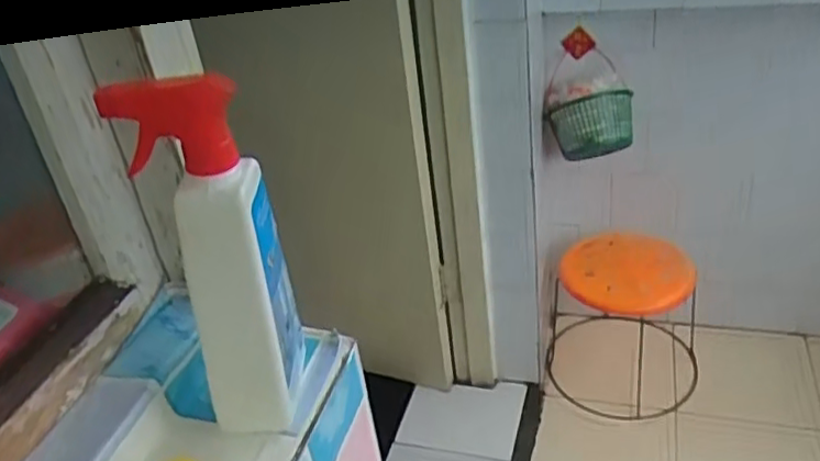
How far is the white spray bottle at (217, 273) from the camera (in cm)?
44.8
